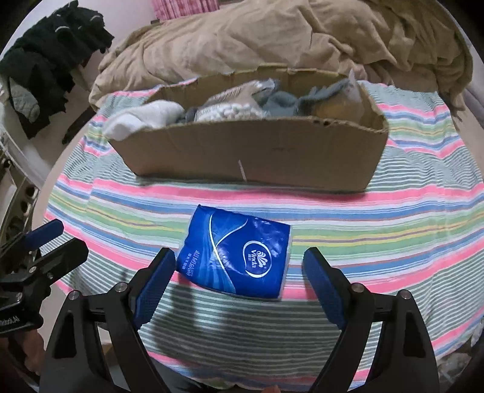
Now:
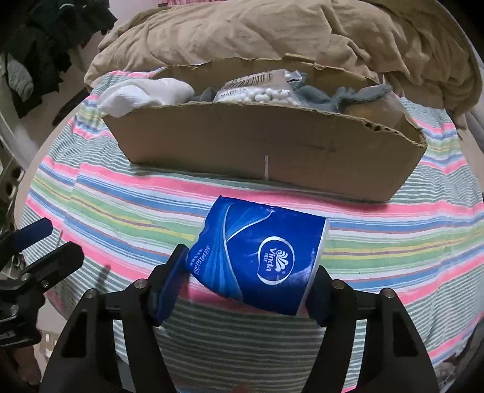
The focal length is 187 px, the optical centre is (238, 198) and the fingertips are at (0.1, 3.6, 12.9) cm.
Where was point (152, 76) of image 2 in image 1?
[147, 98]
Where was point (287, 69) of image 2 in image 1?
[260, 79]
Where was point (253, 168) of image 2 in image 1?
[233, 172]
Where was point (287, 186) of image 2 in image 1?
[265, 184]
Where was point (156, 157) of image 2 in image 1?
[155, 169]
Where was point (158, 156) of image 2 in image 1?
[157, 169]
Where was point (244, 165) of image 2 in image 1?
[225, 170]
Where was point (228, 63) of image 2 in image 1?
[211, 79]
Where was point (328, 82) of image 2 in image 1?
[302, 84]
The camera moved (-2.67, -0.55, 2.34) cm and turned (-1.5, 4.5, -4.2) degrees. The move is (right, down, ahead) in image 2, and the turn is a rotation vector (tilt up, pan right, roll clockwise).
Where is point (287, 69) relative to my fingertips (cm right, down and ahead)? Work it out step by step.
In image 1: (260, 79)
Lens distortion: too large to triangulate
Depth by eye ≈ 16.1 cm
Right of the camera ≈ 5.3 cm
Down from the camera ≈ -13.9 cm
Offset = (right, down, depth) − fingertips = (5.3, -13.9, 16.1) − (0.1, 3.6, 12.9) = (5.2, -17.5, 3.2) cm
Is that point where the fingertips would close? no
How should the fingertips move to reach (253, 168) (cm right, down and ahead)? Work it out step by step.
In image 1: (233, 172)
Lens distortion: small
With the camera's turn undone = (233, 172) rotated by (1.5, -4.5, 4.2) degrees = (220, 166)
Disparity in x = 220 − 253 = -33 px
Pixels from centre = 220 − 238 = -18 px
Depth = (focal length × move right − pixels from centre × move ahead) ÷ disparity = (187 × (-2.67) − (-18) × 2.34) ÷ (-33) = (-499.29 − (-42.12)) ÷ (-33) = -457.17 ÷ (-33) = 13.9 cm
Right of the camera = (x − centre x) × depth ÷ focal length = (253 − 238) × 13.9 ÷ 187 = 1.1 cm
Down from the camera = (y − centre y) × depth ÷ focal length = (168 − 198) × 13.9 ÷ 187 = -2.2 cm
Offset = (right, down, depth) − fingertips = (1.1, -2.2, 13.9) − (0.1, 3.6, 12.9) = (1.0, -5.8, 1.0) cm
Is that point where the fingertips would close? no
